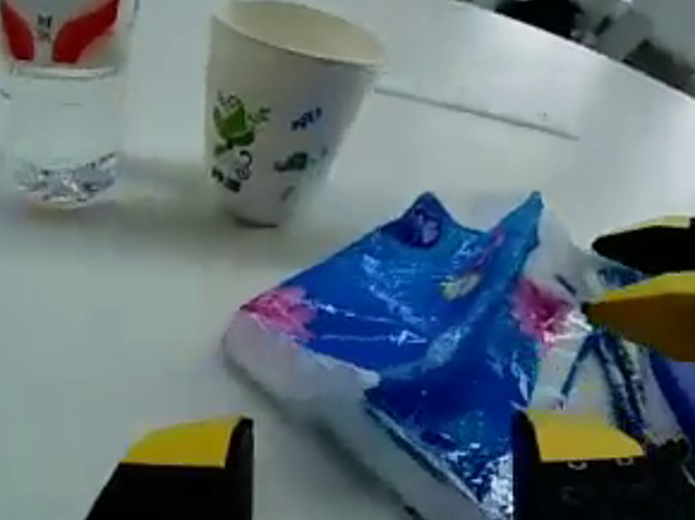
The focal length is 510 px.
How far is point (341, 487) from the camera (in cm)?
12.8
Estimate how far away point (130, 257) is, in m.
0.173
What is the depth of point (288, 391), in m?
0.137
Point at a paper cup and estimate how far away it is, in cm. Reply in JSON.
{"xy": [293, 68], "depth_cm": 16.6}
